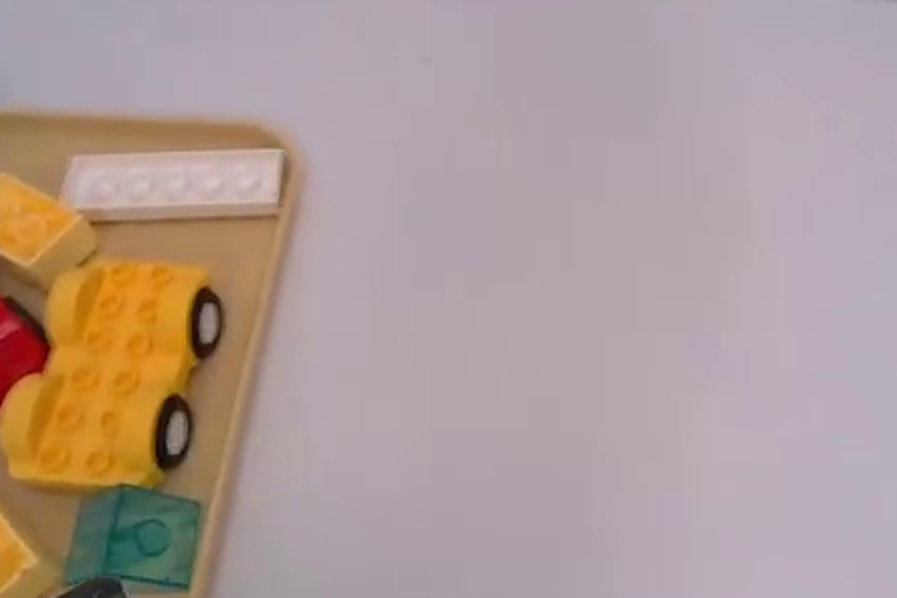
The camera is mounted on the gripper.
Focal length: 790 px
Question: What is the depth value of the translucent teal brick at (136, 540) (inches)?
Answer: About 11 in.

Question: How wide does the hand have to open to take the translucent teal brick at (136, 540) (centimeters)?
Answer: About 4 cm.

